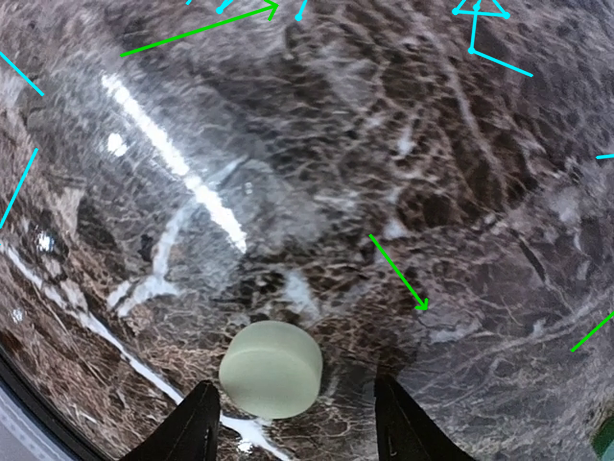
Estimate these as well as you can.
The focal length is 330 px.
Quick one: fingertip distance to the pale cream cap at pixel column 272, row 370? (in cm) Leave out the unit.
1.9
